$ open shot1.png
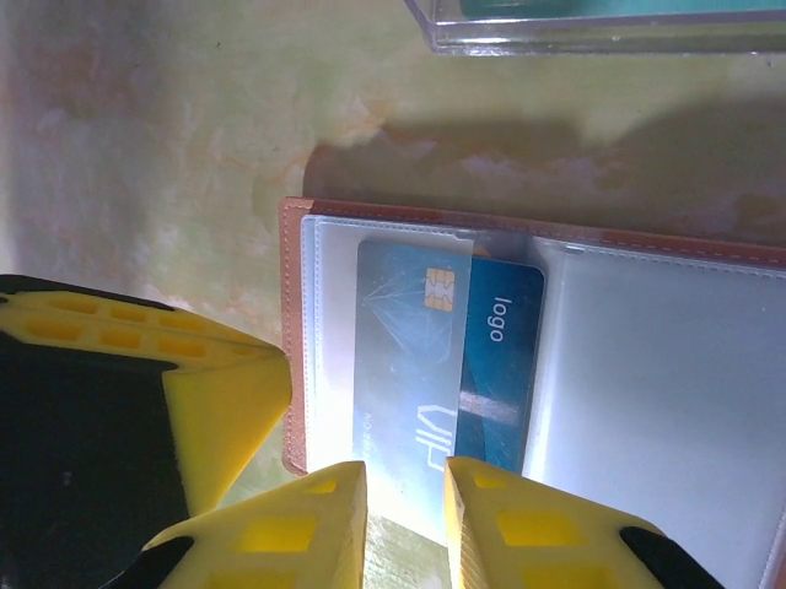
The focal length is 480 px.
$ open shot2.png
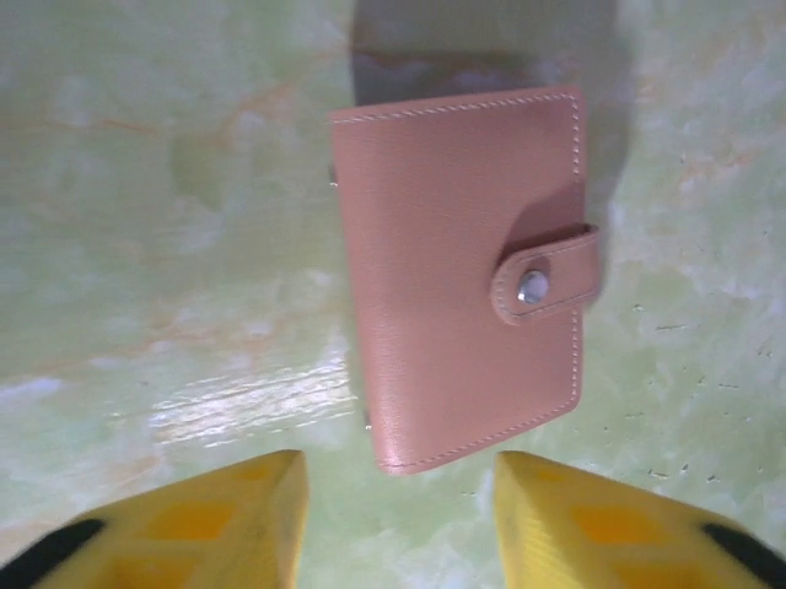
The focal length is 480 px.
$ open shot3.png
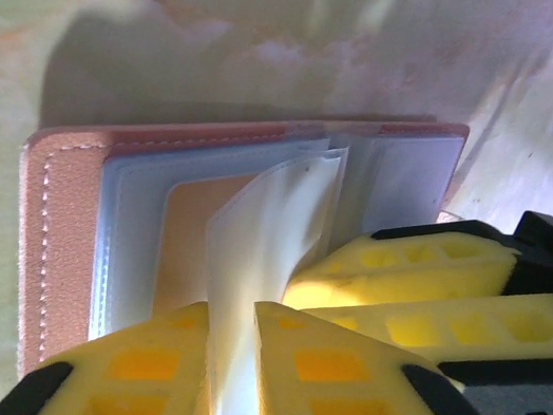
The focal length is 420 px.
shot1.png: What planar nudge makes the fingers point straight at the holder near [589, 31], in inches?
right by 1.6 in / up by 3.2 in

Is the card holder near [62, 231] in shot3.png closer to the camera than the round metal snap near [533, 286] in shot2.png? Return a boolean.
true

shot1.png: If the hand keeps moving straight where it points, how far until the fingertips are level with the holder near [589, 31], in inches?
2.0 in

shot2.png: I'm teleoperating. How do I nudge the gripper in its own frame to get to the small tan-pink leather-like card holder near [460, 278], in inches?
right by 0.6 in / up by 0.5 in / forward by 1.9 in

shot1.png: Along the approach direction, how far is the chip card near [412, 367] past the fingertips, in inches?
1.8 in

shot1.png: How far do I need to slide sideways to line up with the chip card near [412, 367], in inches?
right by 0.1 in

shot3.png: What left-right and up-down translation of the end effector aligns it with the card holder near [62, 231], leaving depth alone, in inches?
left by 1.2 in / up by 1.0 in

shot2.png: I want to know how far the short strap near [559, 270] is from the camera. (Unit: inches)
5.5 in

